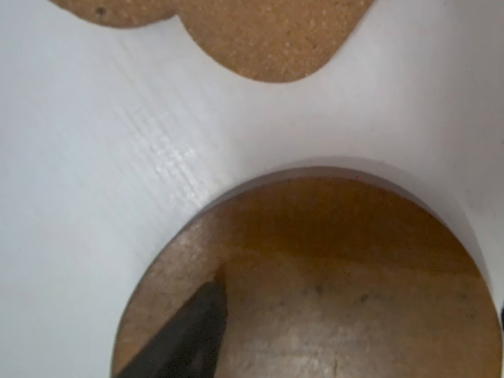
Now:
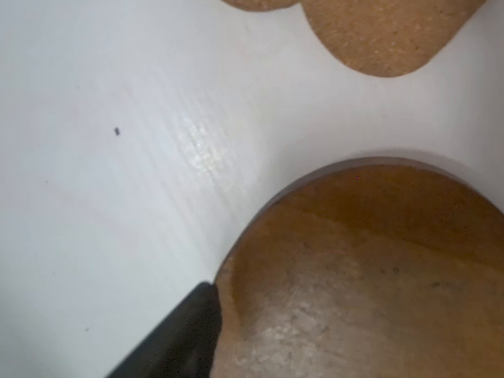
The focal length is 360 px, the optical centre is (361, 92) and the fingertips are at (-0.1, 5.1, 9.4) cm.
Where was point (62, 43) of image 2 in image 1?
out of view
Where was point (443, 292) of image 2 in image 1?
[374, 304]
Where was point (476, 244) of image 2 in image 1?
[402, 249]
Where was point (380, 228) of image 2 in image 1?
[296, 248]
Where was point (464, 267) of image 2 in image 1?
[393, 275]
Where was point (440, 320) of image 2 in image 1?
[374, 335]
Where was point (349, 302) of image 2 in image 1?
[271, 332]
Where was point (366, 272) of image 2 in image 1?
[286, 297]
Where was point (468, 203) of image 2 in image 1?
[389, 207]
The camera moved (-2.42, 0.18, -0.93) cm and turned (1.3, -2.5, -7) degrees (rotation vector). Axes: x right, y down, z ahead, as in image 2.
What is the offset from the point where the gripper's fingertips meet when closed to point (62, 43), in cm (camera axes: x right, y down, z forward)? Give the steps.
In image 1: out of view, so can't triangulate
Depth ≈ 11.1 cm
Right of the camera = (x - centre x) * depth / focal length = (62 - 361) * 11.1 / 360 = -9.2 cm
Down from the camera = (y - centre y) * depth / focal length = (43 - 92) * 11.1 / 360 = -1.5 cm
Offset = (right, down, depth) - fingertips = (-9.2, -1.5, 11.1) - (-0.1, 5.1, 9.4) = (-9.1, -6.6, 1.7) cm
Between the fingers? no
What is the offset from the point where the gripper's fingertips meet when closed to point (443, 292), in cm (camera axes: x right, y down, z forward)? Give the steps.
In image 1: (374, 304)
Lens distortion: small
With the camera's turn undone = (374, 304) rotated by (-1.3, 2.5, 7) degrees = (363, 316)
Disparity in x = 363 - 443 = -80 px
Pixels from centre = 363 - 361 = 2 px
Depth = (focal length * move right - pixels from centre * move ahead) / disparity = (360 * (-2.42) - 2 * (-0.93)) / (-80) = (-871.2 - (-1.86)) / (-80) = -869.34 / (-80) = 10.9 cm
Right of the camera ≈ 2.5 cm
Down from the camera ≈ 5.6 cm
Offset = (right, down, depth) - fingertips = (2.5, 5.6, 10.9) - (-0.1, 5.1, 9.4) = (2.6, 0.5, 1.5) cm
Between the fingers? maybe
